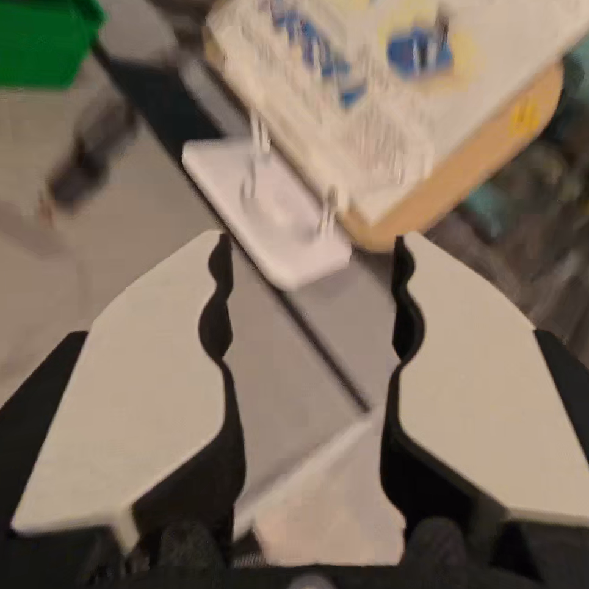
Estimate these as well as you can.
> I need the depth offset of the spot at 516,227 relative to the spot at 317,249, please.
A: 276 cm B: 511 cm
A: 276 cm
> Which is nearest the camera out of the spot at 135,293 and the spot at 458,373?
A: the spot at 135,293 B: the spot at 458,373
B: the spot at 458,373
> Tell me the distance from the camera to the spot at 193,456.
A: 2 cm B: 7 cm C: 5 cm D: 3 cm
B: 7 cm
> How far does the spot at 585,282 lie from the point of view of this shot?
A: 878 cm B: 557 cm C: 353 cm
C: 353 cm
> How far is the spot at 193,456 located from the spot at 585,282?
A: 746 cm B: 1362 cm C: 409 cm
C: 409 cm
